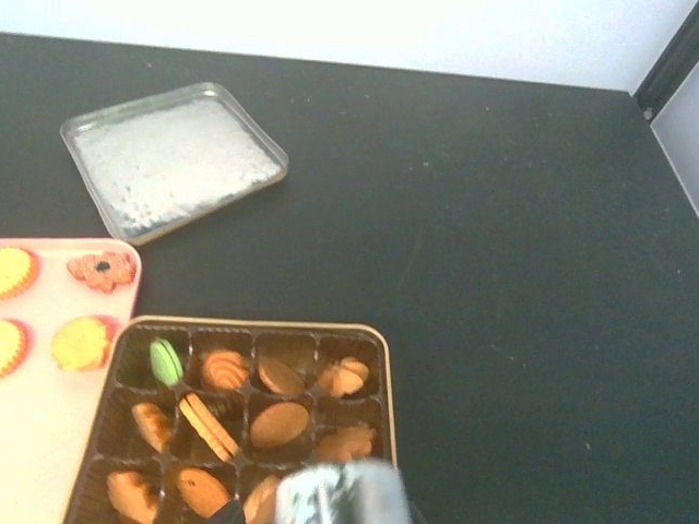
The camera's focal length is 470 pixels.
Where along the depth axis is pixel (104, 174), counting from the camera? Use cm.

about 44.7 cm

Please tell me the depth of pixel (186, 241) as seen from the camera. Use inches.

about 16.3 in

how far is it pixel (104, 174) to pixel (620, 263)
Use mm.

about 499 mm

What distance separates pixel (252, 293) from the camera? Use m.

about 0.391 m

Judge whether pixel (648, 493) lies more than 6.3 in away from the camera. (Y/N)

Y

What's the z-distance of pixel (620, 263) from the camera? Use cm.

about 45.4 cm

